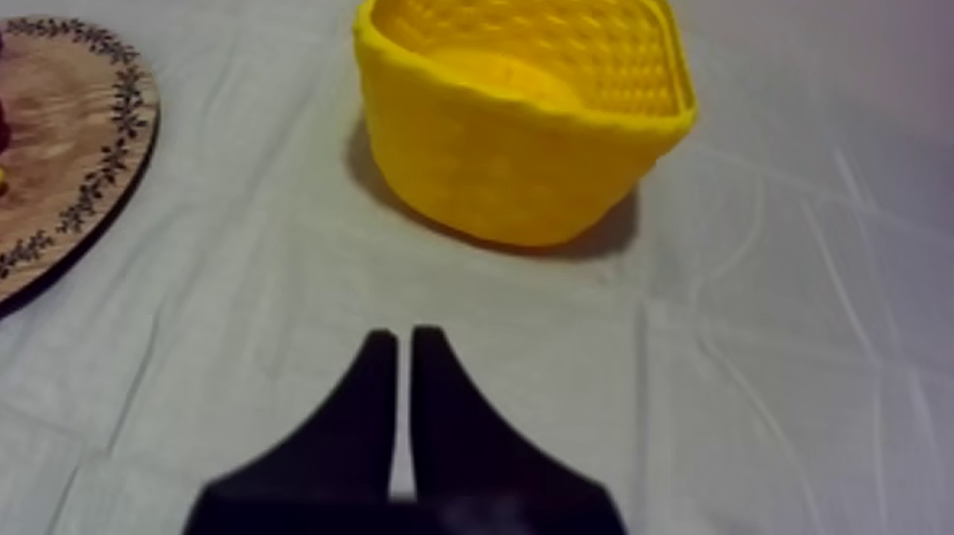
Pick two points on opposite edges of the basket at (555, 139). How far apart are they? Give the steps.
Actual span ~ 16.0 cm
Opposite edges: (355, 17), (661, 153)
Span in the image = sqrt((661 - 355)**2 + (153 - 17)**2) = 335 px
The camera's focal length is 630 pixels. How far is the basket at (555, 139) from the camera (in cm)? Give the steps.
Distance = focal length * actual span / span in the image = 630 * 16.0 / 335 = 30.1 cm
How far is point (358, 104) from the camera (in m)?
0.414
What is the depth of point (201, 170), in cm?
35.2
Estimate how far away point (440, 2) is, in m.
0.434
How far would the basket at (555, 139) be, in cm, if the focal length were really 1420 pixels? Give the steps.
Distance = focal length * actual span / span in the image = 1420 * 16.0 / 335 = 67.8 cm
